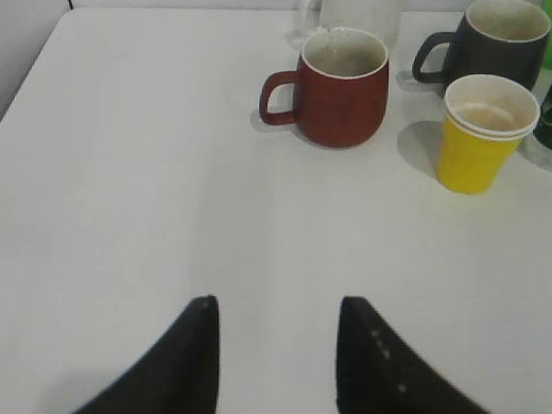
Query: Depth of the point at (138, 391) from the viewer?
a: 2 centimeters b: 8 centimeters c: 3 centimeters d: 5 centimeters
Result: b: 8 centimeters
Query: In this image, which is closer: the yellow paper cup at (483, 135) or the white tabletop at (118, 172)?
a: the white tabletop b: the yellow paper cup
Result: b: the yellow paper cup
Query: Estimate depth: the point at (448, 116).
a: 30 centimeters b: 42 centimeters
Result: b: 42 centimeters
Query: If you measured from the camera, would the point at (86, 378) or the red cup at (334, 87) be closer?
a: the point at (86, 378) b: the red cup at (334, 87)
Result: a: the point at (86, 378)
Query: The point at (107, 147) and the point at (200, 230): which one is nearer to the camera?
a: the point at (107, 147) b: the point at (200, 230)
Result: b: the point at (200, 230)
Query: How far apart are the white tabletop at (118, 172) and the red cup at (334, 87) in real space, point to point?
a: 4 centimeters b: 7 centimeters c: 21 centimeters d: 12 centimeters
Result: c: 21 centimeters
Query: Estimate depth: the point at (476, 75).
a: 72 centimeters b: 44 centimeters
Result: b: 44 centimeters
